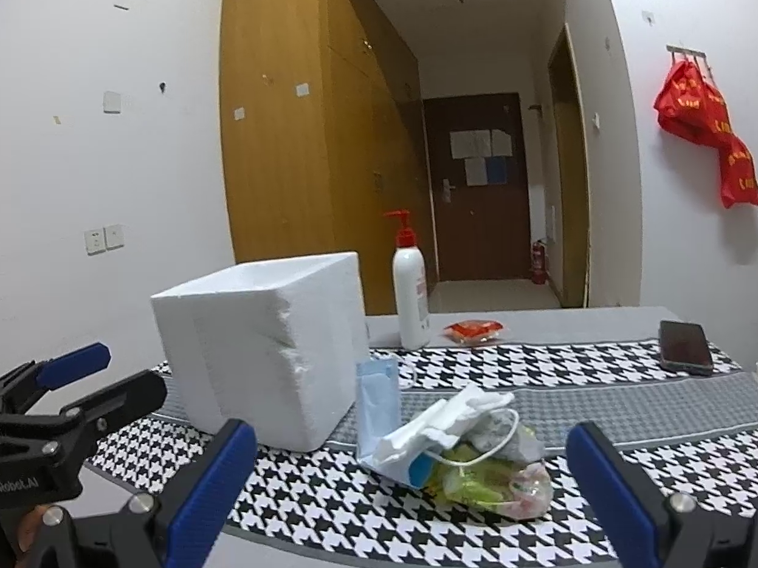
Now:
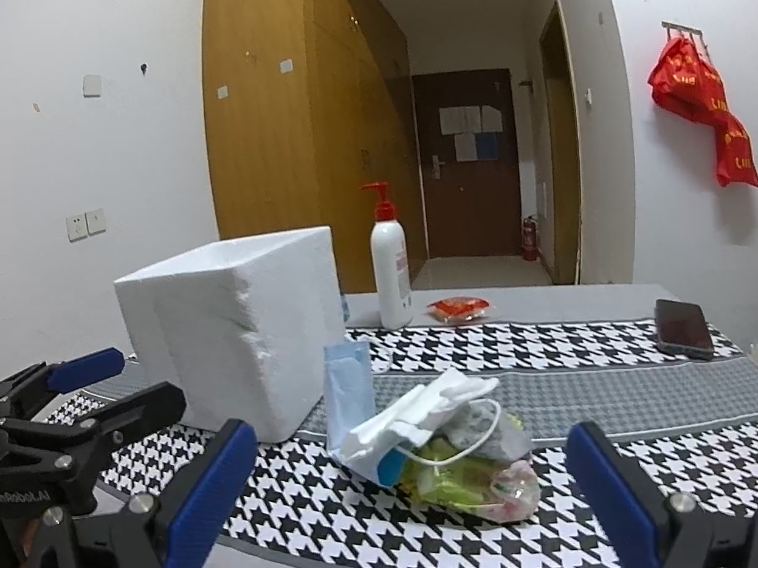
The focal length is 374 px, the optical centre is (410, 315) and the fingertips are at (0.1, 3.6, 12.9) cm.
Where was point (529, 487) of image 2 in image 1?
[543, 487]
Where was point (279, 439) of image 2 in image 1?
[310, 448]
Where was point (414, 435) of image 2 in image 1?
[443, 439]
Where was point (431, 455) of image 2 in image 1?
[457, 457]
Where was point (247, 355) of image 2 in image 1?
[285, 369]
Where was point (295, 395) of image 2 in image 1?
[325, 408]
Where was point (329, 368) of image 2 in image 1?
[361, 382]
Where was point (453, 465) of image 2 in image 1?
[477, 466]
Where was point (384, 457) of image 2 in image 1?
[414, 460]
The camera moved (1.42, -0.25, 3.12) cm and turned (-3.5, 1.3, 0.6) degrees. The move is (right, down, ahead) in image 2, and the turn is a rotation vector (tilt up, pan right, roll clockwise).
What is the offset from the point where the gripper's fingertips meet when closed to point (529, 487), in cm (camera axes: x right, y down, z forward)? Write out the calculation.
Match in image 1: (543, 487)
Lens distortion: too large to triangulate
Depth by eye ≈ 20.1 cm
Right of the camera ≈ 7.2 cm
Down from the camera ≈ 10.4 cm
From the fingertips = (right, down, depth) - fingertips = (7.2, 10.4, 20.1) - (0.1, 3.6, 12.9) = (7.1, 6.8, 7.2) cm
Between the fingers? no
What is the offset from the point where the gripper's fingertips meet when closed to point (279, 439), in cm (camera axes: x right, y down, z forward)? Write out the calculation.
Match in image 1: (310, 448)
Lens distortion: too large to triangulate
Depth by eye ≈ 29.8 cm
Right of the camera ≈ -11.4 cm
Down from the camera ≈ 10.8 cm
From the fingertips = (right, down, depth) - fingertips = (-11.4, 10.8, 29.8) - (0.1, 3.6, 12.9) = (-11.5, 7.2, 16.9) cm
Between the fingers? no
